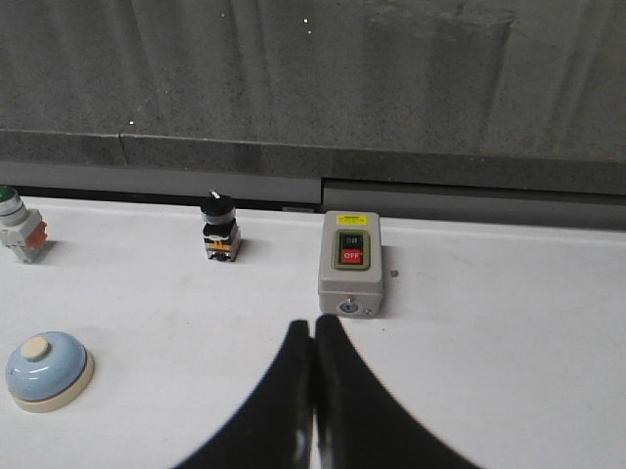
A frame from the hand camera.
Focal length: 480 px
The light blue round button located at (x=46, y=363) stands 4.3cm high.
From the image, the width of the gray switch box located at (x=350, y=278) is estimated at 5.5cm.
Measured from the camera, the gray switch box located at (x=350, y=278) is 42.4cm away.
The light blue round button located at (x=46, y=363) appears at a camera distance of 37.6cm.
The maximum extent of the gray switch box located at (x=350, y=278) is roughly 10.7cm.
